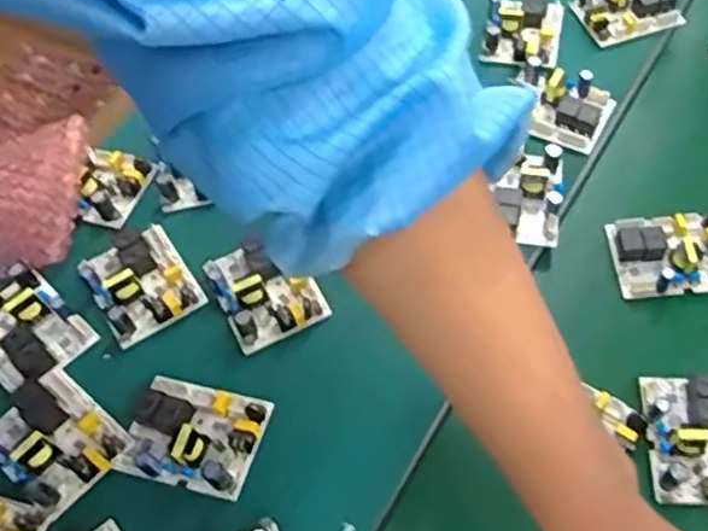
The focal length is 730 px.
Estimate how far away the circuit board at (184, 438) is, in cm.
43.3
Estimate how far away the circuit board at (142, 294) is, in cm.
49.3
